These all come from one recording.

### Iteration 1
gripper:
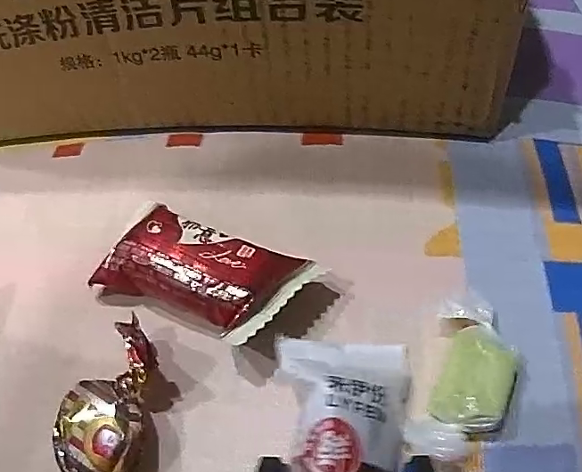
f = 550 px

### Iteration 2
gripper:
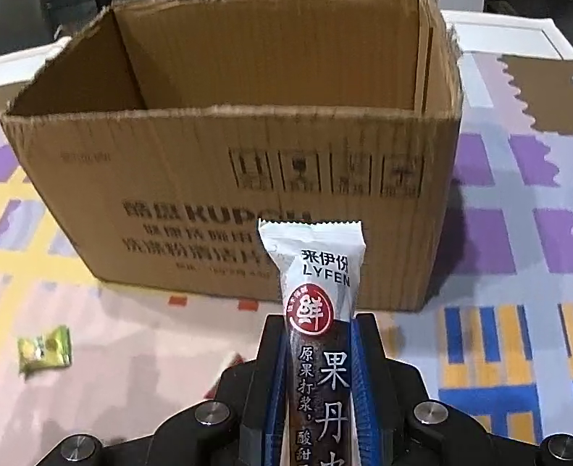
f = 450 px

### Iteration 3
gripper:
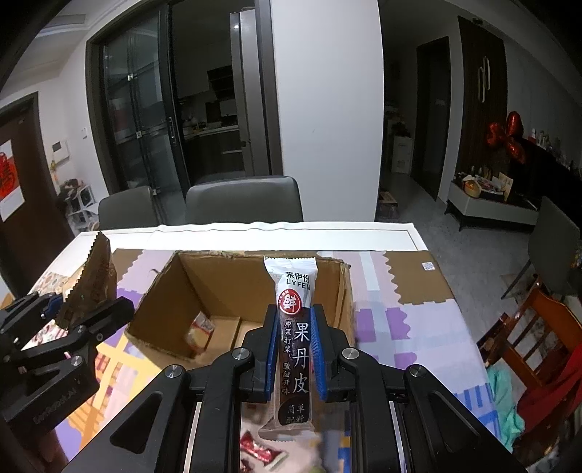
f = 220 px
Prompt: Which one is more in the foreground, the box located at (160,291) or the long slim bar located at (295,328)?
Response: The long slim bar.

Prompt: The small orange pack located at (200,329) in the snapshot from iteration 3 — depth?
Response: 31.7 cm.

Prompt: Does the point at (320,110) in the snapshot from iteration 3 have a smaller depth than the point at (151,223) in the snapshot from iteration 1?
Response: No.

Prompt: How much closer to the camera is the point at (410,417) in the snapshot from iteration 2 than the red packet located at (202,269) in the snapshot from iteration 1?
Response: 6.7 cm.

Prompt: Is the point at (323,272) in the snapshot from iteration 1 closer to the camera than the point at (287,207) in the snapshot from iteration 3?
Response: Yes.

